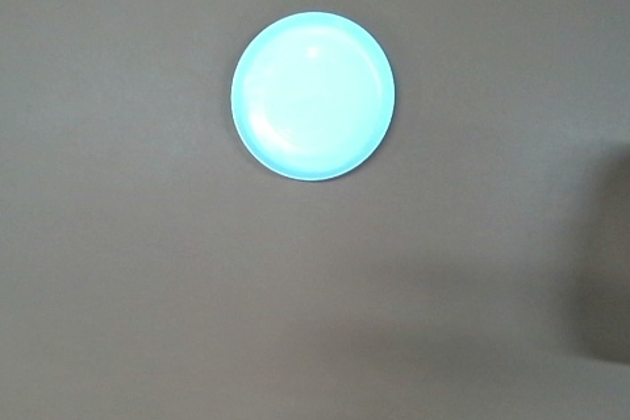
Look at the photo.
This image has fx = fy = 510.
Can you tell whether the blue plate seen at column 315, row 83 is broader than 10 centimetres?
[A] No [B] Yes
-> [B]
